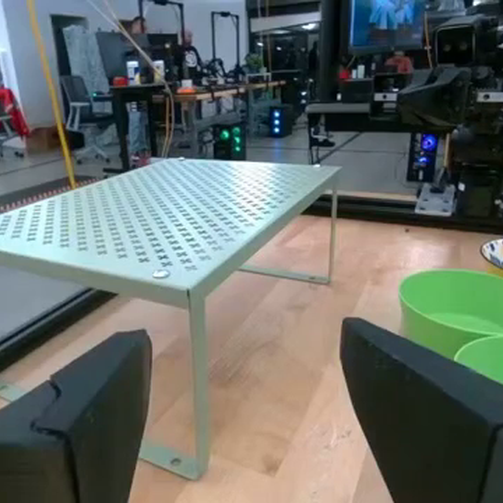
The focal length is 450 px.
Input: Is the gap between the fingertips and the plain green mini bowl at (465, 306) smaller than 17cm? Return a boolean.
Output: False
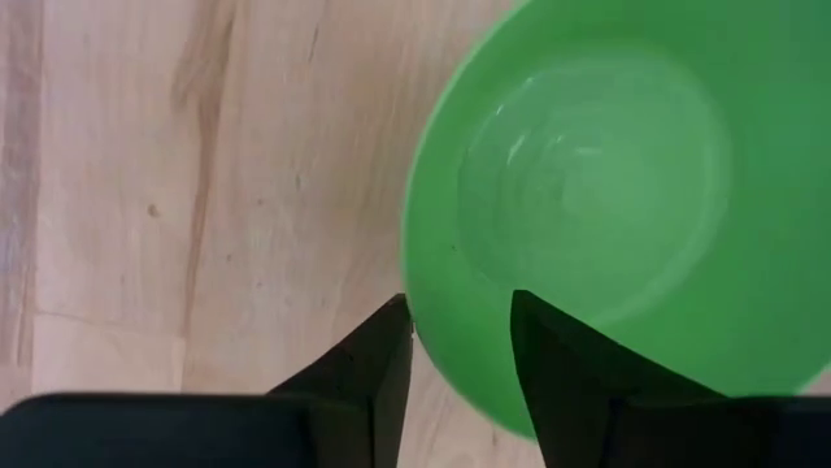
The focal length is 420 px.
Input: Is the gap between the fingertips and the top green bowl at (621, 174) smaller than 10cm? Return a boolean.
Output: True
